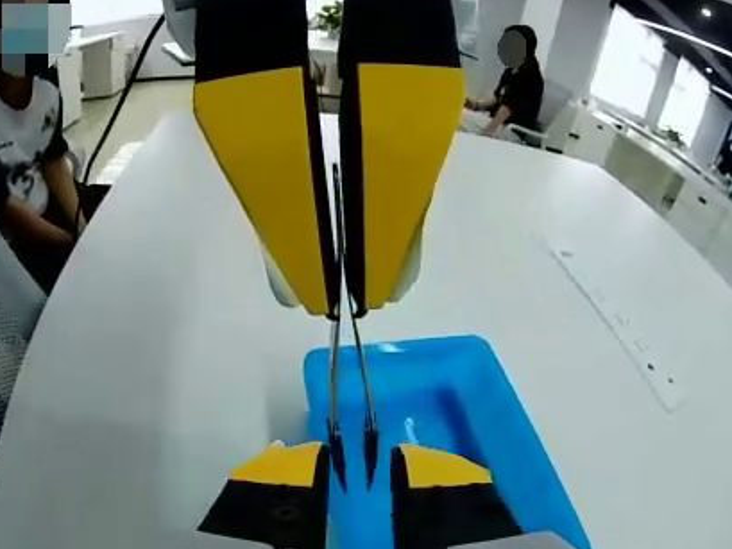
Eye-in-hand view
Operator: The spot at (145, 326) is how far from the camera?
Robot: 25.7 centimeters.
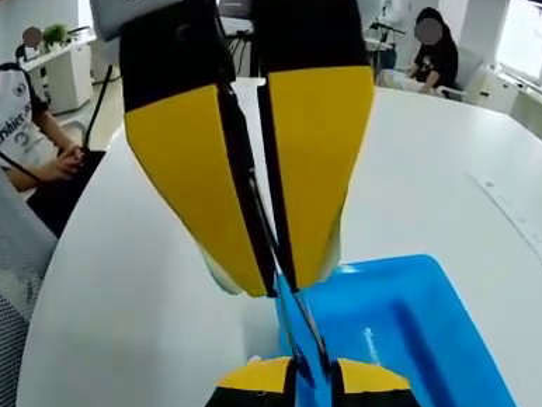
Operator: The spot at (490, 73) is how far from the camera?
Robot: 237.8 centimeters.
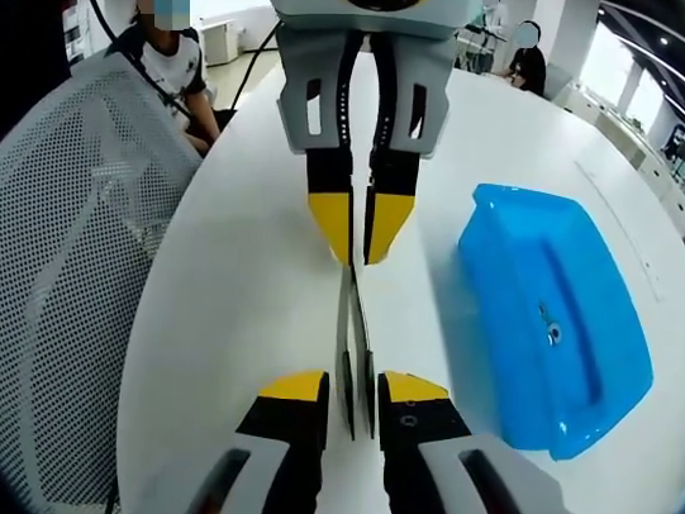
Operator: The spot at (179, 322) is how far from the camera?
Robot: 14.2 centimeters.
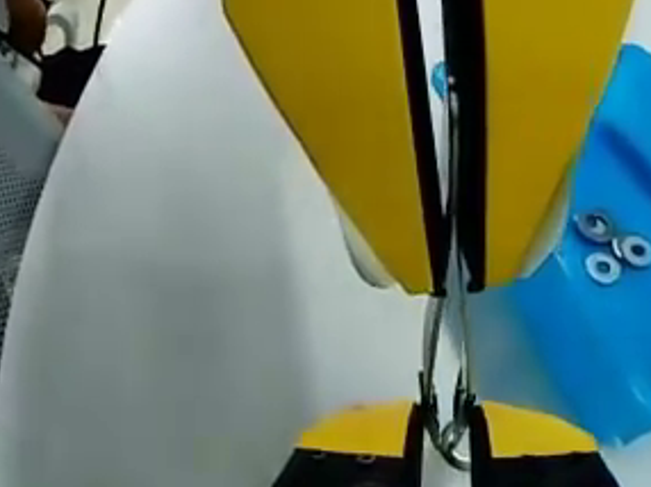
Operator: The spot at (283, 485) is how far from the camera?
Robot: 7.6 centimeters.
